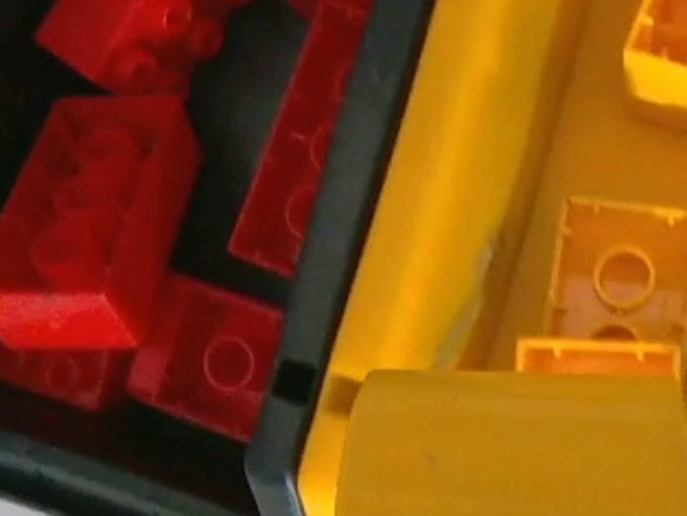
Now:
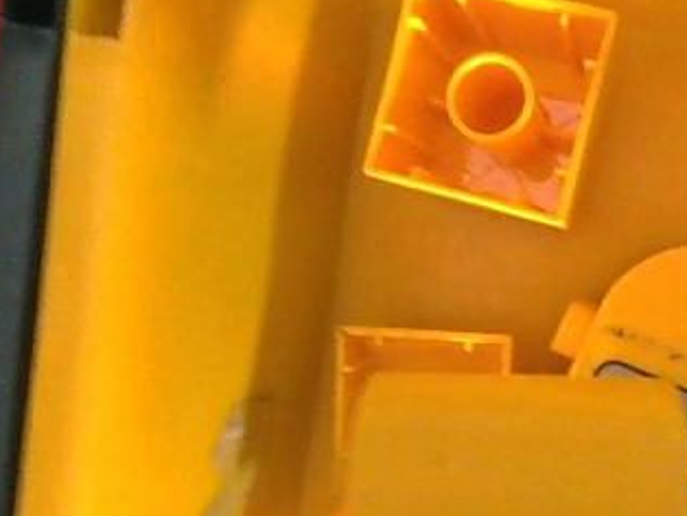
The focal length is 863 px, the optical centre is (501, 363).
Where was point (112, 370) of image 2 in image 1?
[461, 139]
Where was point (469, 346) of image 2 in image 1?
[671, 220]
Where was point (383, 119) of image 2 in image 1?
[645, 13]
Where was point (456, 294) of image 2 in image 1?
[644, 200]
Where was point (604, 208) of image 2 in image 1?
out of view
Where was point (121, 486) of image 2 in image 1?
[444, 239]
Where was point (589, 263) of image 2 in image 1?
out of view
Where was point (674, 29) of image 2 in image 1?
out of view
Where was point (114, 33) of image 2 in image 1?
out of view
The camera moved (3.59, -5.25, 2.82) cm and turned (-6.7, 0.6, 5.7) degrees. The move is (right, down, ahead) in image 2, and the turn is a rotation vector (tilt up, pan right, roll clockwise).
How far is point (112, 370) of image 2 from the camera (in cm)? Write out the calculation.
In image 1: (461, 139)
Lens distortion: small
Corrected for the turn = (461, 139) rotated by (6.7, -0.6, -5.7) degrees = (422, 33)
Shift in y = 33 - 370 = -337 px
Pixels from centre = 33 - 363 = -330 px
Depth = (focal length * move down - pixels from centre * move ahead) / shift = (863 * (-5.25) - (-330) * 2.82) / (-337) = (-4530.75 - (-930.6)) / (-337) = -3600.15 / (-337) = 10.7 cm
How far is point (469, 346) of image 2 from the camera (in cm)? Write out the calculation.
In image 1: (671, 220)
Lens distortion: small
Corrected for the turn = (671, 220) rotated by (6.7, -0.6, -5.7) degrees = (646, 98)
Shift in y = 98 - 346 = -248 px
Pixels from centre = 98 - 363 = -265 px
Depth = (focal length * move down - pixels from centre * move ahead) / shift = (863 * (-5.25) - (-265) * 2.82) / (-248) = (-4530.75 - (-747.3)) / (-248) = -3783.45 / (-248) = 15.3 cm
